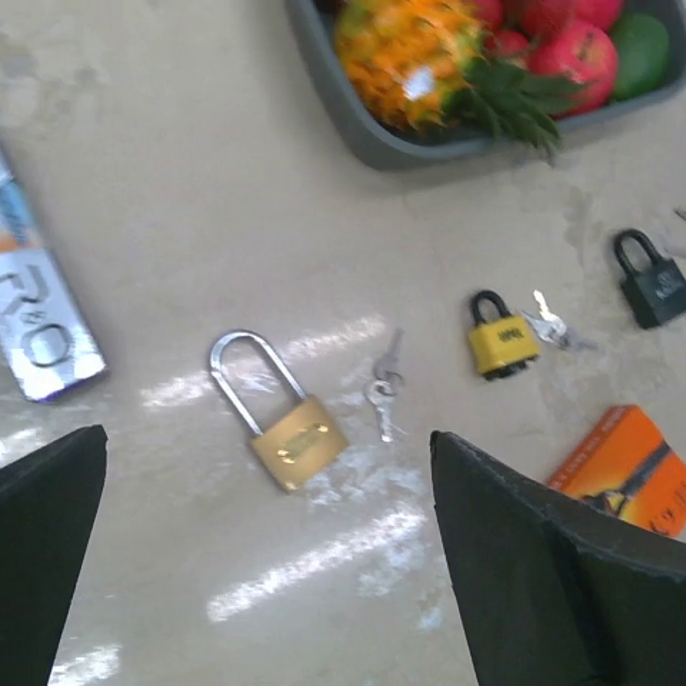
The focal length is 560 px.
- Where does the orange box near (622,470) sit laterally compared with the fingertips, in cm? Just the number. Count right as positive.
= 26.9
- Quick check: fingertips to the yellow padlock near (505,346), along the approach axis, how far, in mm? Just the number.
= 200
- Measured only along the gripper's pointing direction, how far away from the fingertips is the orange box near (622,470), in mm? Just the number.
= 137
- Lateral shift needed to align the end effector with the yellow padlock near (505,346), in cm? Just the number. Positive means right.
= 16.8
